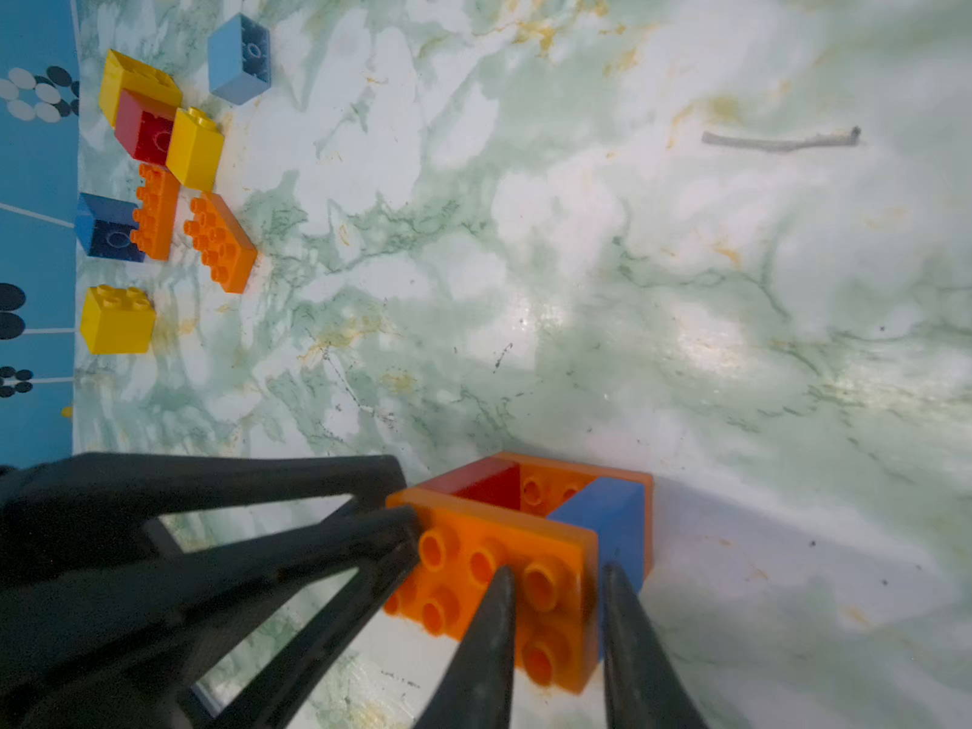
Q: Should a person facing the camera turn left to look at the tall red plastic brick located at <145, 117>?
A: no
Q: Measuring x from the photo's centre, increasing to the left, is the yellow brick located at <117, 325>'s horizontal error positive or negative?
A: positive
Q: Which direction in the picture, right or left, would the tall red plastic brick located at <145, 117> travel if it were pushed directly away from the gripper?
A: left
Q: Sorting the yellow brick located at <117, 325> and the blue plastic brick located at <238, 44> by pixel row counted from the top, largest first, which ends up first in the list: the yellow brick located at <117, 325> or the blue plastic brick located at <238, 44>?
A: the yellow brick
